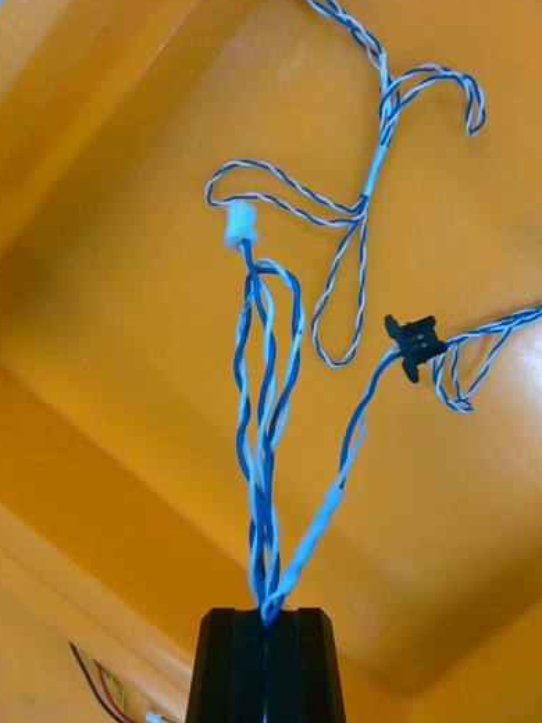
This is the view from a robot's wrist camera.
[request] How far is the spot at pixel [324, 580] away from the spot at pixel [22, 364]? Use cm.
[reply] Around 17.8 centimetres.
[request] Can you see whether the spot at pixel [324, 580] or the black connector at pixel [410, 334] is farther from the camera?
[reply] The spot at pixel [324, 580].
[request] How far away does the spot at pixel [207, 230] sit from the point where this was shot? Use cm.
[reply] Around 22.9 centimetres.
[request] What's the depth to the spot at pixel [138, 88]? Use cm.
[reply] Around 21.6 centimetres.
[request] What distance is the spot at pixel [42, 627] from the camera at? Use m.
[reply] Around 0.290 metres.
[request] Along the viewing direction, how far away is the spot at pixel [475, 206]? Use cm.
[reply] Around 22.0 centimetres.
